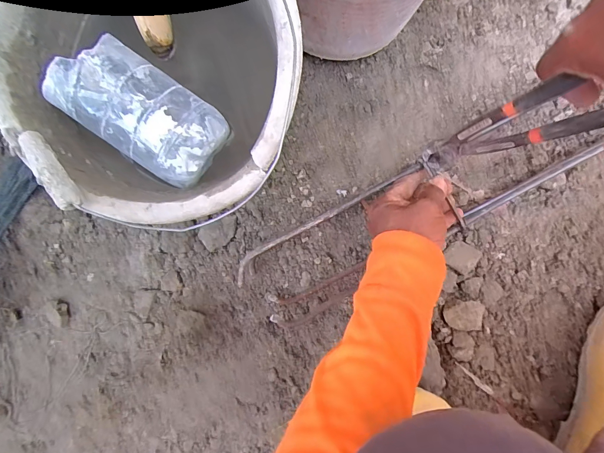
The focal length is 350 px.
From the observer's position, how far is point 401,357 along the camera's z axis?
27.8 cm

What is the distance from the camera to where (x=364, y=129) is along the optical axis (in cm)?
47.5

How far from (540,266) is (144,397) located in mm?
555

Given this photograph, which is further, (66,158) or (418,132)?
(418,132)

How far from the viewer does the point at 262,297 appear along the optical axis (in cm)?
47.5

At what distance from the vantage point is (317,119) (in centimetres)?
47.7

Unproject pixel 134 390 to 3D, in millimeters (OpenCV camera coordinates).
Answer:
(-232, 227, 486)

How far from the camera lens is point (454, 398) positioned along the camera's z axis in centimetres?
44.2

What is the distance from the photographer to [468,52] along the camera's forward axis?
1.524ft

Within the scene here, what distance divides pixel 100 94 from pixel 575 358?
0.59 metres

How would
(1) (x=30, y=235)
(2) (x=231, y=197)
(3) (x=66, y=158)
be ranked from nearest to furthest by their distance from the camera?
(2) (x=231, y=197) < (3) (x=66, y=158) < (1) (x=30, y=235)

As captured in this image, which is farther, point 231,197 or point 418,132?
point 418,132

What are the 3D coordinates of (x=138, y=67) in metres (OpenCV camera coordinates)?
(-0.142, -0.137, 0.305)

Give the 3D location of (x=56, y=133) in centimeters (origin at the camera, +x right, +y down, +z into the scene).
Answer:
(-23.5, -8.9, 33.6)

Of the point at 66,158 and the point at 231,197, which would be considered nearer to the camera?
the point at 231,197

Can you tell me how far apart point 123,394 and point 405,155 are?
510mm

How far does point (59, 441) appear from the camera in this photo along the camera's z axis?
0.50 metres

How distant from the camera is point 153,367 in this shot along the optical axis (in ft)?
1.61

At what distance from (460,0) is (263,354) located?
53.4 centimetres

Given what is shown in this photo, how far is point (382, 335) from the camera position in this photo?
0.916 feet

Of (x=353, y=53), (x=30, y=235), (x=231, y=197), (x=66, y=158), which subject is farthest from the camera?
(x=30, y=235)

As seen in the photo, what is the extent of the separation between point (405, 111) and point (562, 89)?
23.0 cm

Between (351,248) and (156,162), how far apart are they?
262 millimetres
